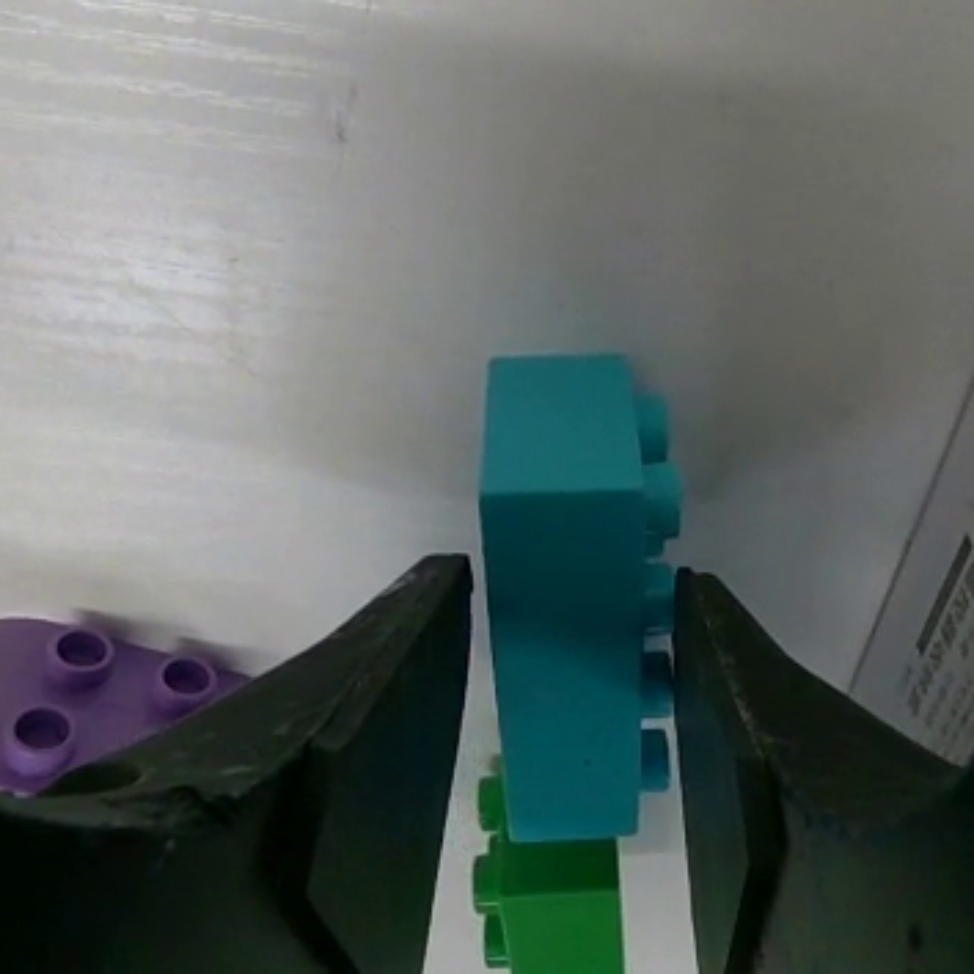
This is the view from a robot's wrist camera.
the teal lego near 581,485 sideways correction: 0.3 cm to the right
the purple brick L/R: left
